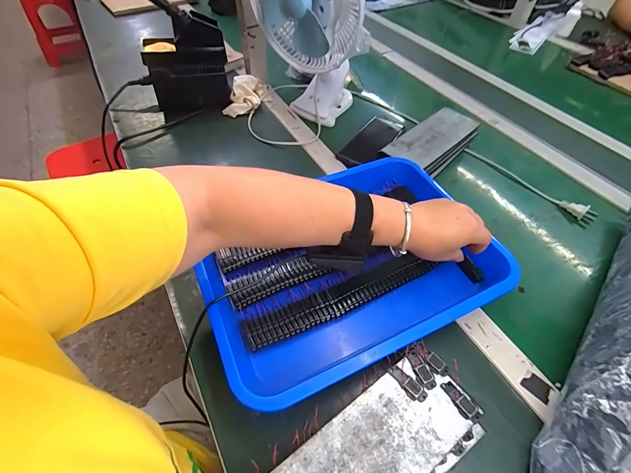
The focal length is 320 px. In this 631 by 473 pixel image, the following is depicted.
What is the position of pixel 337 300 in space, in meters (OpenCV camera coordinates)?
(0.026, 0.078, 0.388)

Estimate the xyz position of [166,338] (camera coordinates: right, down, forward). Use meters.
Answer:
(-0.540, 0.370, 1.159)

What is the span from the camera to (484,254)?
0.41 m

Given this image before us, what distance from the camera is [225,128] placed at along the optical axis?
0.66m

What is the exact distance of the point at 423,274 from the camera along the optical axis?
0.42 metres

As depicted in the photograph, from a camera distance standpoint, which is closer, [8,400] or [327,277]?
[8,400]

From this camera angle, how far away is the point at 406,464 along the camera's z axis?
10.61 inches

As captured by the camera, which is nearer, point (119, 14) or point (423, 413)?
point (423, 413)

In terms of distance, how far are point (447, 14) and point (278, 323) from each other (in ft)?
4.61

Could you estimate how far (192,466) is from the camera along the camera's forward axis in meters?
0.33

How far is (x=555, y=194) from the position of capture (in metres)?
0.56

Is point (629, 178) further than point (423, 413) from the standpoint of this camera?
Yes

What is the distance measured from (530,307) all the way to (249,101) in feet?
2.02

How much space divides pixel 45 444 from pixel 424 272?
15.24 inches

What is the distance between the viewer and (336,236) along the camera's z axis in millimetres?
326

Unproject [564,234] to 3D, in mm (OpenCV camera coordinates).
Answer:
(395, -4, 506)

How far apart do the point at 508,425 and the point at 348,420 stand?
0.568ft

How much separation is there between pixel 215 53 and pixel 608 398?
0.77m

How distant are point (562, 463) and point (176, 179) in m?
0.42

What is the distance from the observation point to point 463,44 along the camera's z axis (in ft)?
4.08

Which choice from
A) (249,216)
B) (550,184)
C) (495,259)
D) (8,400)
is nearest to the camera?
(8,400)

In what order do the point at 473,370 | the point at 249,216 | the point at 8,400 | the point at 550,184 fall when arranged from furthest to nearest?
the point at 550,184 → the point at 473,370 → the point at 249,216 → the point at 8,400

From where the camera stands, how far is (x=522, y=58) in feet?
3.70
